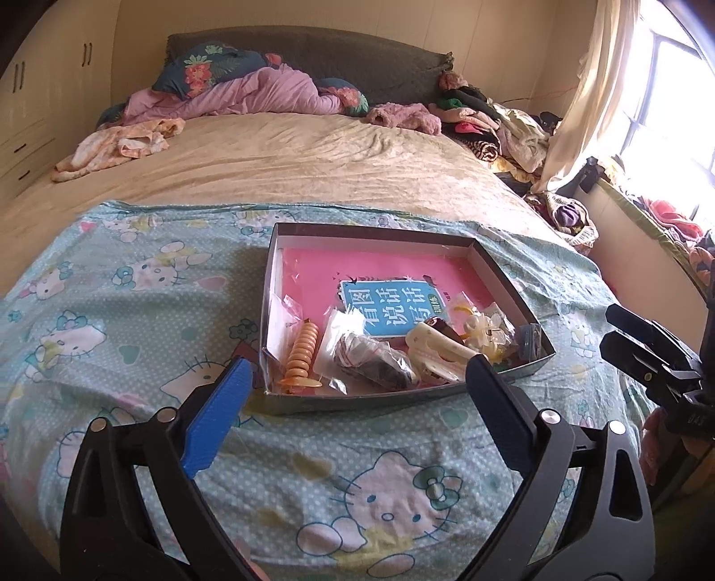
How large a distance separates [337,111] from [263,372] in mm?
1466

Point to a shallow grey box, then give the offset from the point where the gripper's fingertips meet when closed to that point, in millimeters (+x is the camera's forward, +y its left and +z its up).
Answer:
(487,264), offset (245, -194, 66)

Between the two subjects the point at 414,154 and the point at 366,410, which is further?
the point at 414,154

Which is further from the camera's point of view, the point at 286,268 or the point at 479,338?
the point at 286,268

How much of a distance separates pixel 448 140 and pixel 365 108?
1.598 ft

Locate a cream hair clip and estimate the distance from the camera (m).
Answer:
(440, 353), 0.222 m

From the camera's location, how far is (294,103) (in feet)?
3.732

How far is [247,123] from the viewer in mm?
917

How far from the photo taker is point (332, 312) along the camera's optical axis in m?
0.256

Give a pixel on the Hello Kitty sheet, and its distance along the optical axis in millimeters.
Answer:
[134,313], 224 millimeters

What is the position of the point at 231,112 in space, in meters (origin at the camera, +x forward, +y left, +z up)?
(1.070, 0.625, 0.860)

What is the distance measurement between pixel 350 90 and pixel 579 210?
1.531 meters

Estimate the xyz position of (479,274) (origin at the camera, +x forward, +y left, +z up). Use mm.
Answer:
(391, -187, 16)

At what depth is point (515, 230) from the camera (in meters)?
0.581

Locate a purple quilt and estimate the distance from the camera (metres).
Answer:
[250,94], 1.050 metres

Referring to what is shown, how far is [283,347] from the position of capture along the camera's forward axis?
0.707 feet

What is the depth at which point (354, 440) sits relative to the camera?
190mm

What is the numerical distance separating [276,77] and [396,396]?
145.7cm

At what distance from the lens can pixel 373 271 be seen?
0.348 metres

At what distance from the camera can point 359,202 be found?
490 millimetres

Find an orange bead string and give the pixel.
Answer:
(303, 353)

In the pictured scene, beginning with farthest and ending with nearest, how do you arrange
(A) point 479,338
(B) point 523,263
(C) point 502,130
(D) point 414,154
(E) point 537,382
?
(C) point 502,130 > (D) point 414,154 > (B) point 523,263 > (E) point 537,382 > (A) point 479,338
